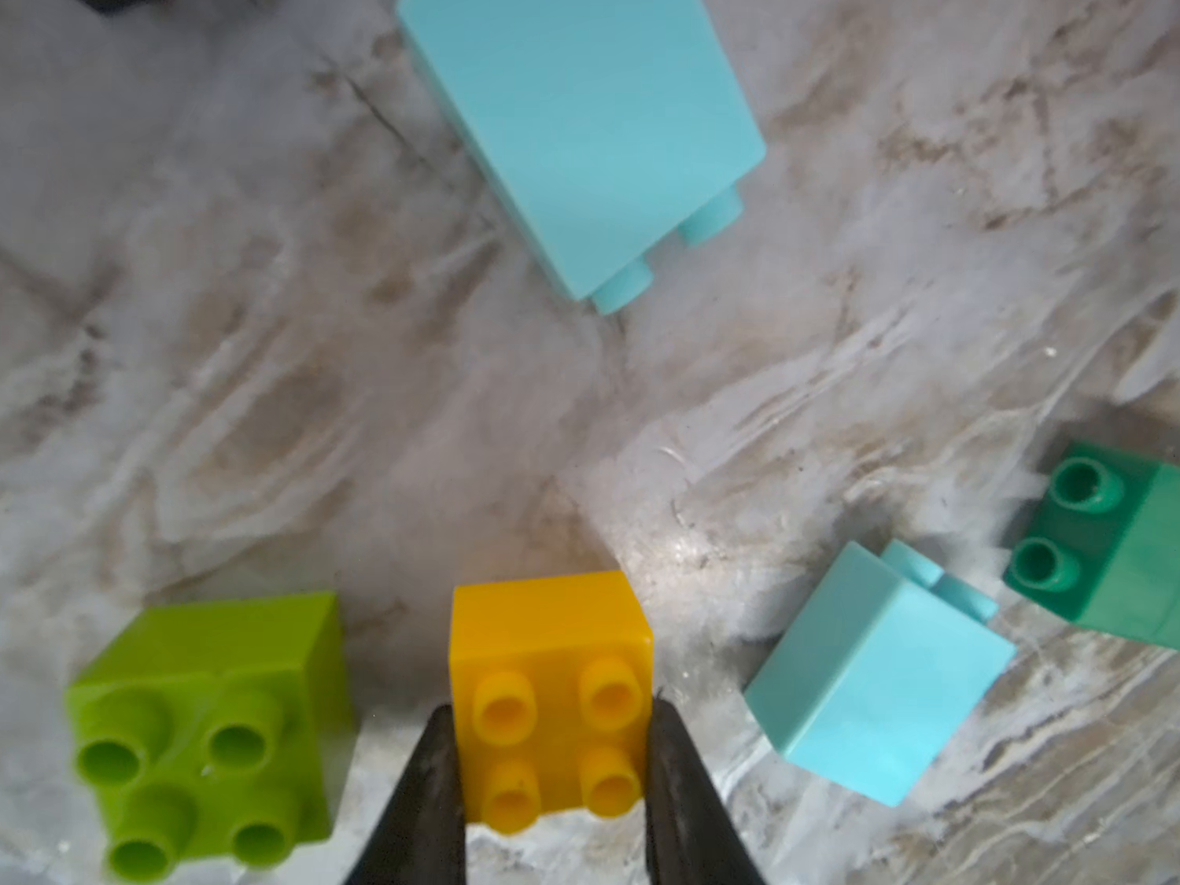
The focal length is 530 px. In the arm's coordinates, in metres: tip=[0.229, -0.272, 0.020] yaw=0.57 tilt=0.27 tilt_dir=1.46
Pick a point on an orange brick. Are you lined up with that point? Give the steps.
Orange brick: pixel (551, 702)
Where the gripper would land: (556, 731)
Offset right in the picture ~ -0.003 m
Offset up in the picture ~ 0.014 m
Picture right, in the arm's axes = (cos(yaw), sin(yaw)) = (cos(0.57), sin(0.57)) = (0.842, 0.540)
Picture up, in the arm's axes = (-sin(yaw), cos(yaw)) = (-0.540, 0.842)
Move = offset right * picture right + offset up * picture up = -0.003 * (0.842, 0.540) + 0.014 * (-0.540, 0.842) = (-0.010, 0.010) m
Goal = tip + move = (0.229, -0.272) + (-0.010, 0.010) = (0.219, -0.262) m
Length of the move = sqrt((-0.010)**2 + 0.010**2) = 0.014 m
Lined up (within 0.02 m)? 0.014 < 0.02, so yes
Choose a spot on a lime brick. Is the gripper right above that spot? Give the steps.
Lime brick: pixel (208, 733)
Where the gripper would land: (556, 731)
Offset right in the picture ~ -0.050 m
Offset up in the picture ~ 0.019 m
Picture right, in the arm's axes = (cos(yaw), sin(yaw)) = (cos(0.57), sin(0.57)) = (0.842, 0.540)
Picture up, in the arm's axes = (-sin(yaw), cos(yaw)) = (-0.540, 0.842)
Move = offset right * picture right + offset up * picture up = -0.050 * (0.842, 0.540) + 0.019 * (-0.540, 0.842) = (-0.052, -0.011) m
Goal = tip + move = (0.229, -0.272) + (-0.052, -0.011) = (0.177, -0.283) m
Length of the move = sqrt((-0.052)**2 + (-0.011)**2) = 0.053 m
Lined up (within 0.02 m)? 0.053 >= 0.02, so no
